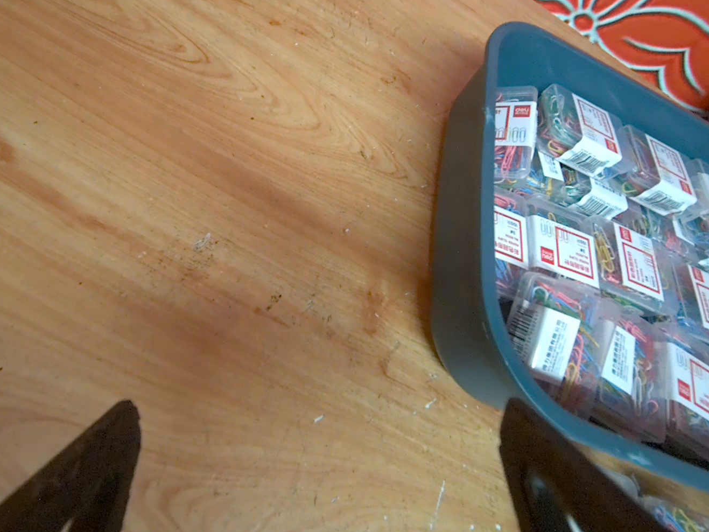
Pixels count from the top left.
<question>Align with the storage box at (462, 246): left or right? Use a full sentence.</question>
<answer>To center on the storage box at (462, 246), the arm must translate right.</answer>
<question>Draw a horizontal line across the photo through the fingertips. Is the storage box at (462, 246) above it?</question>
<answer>Yes.</answer>
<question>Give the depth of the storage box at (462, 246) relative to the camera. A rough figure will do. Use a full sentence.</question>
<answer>Seen from the camera, the storage box at (462, 246) lies at a depth of 19 centimetres.</answer>
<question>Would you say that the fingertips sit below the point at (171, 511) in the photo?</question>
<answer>No.</answer>
